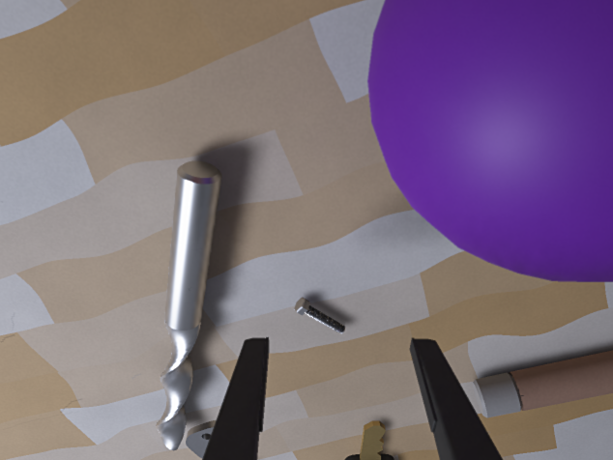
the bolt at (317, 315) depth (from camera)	0.143 meters.
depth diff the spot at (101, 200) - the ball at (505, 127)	0.071 meters.
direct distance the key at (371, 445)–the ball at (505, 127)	0.164 meters.
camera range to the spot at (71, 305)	0.143 meters.
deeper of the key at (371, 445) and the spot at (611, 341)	The key at (371, 445).
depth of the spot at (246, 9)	0.098 meters.
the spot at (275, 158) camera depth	0.117 meters.
